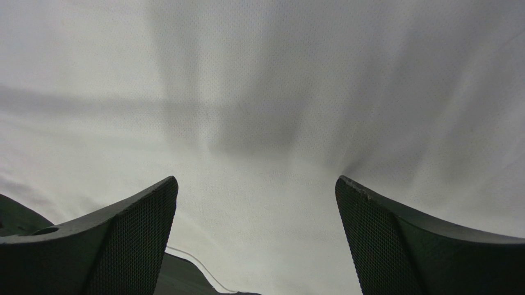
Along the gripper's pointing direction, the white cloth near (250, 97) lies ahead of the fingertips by 1.3 in.
